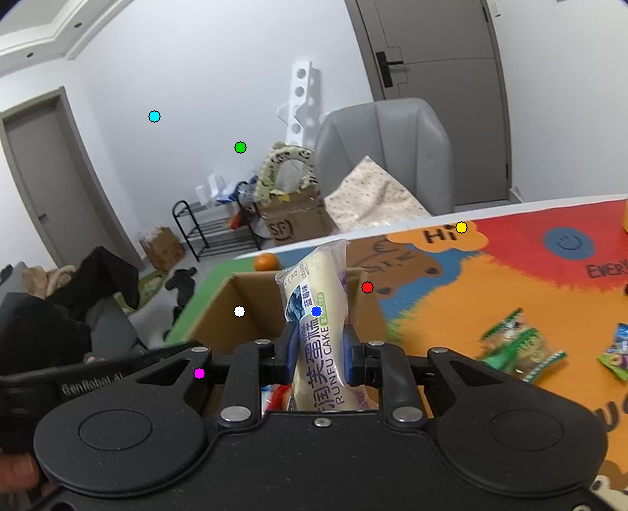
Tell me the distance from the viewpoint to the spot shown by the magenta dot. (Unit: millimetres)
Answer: 76 millimeters.
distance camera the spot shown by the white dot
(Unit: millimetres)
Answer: It's roughly 324 millimeters from the lens.
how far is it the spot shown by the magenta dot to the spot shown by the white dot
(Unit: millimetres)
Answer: Looks like 256 millimeters.
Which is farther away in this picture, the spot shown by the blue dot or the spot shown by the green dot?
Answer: The spot shown by the green dot is further.
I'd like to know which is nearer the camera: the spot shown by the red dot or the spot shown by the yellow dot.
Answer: That would be the spot shown by the red dot.
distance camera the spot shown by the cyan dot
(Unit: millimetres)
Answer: That's 1807 millimeters.
